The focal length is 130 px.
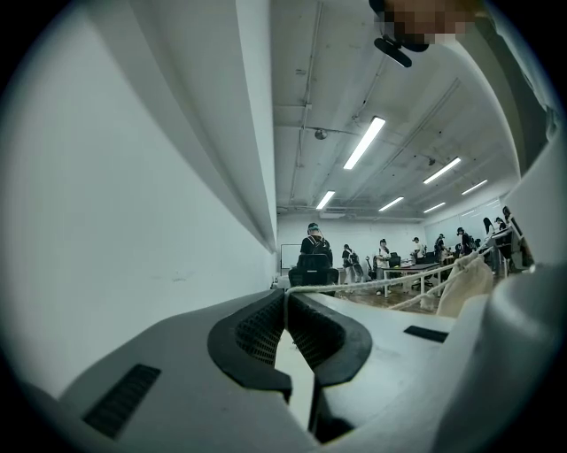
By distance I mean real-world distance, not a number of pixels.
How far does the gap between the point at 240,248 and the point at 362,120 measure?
2.783 m

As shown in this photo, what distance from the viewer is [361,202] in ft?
16.601

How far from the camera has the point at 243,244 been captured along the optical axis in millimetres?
882

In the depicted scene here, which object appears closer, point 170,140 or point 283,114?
point 170,140

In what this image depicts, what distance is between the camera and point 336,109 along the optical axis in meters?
1.653

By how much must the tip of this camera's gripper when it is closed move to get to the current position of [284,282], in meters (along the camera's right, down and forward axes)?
(0.024, 1.122, 2.498)

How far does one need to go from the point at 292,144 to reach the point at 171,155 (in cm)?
258.7

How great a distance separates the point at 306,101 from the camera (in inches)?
54.01

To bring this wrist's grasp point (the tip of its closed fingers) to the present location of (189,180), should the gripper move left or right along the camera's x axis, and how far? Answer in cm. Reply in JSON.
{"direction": "left", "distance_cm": 25.9}

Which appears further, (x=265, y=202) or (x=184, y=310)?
(x=265, y=202)

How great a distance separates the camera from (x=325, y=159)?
2.893 meters

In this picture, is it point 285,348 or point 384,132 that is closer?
point 285,348

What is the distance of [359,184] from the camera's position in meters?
3.987

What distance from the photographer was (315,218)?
5.384 meters

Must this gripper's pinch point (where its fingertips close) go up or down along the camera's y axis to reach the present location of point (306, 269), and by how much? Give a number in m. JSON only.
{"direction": "down", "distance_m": 0.404}

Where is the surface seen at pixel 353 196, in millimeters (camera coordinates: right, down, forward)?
(2653, -1083, 4711)

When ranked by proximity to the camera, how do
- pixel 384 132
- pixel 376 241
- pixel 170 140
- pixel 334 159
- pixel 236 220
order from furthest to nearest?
pixel 376 241, pixel 334 159, pixel 384 132, pixel 236 220, pixel 170 140

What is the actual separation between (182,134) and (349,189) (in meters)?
4.920

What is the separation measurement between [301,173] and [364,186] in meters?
2.350

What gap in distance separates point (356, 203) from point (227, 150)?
568.2 centimetres

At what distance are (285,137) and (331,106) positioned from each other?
0.946 m

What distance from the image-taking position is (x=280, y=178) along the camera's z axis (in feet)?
11.275

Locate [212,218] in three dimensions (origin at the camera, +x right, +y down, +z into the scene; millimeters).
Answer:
(-257, -26, 452)

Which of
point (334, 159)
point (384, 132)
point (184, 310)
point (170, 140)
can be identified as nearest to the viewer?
point (170, 140)

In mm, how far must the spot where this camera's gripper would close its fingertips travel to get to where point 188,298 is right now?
342

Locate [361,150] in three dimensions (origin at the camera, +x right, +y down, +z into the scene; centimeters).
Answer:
(136.2, -130.9, 198.3)

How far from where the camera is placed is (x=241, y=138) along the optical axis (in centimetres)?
38.9
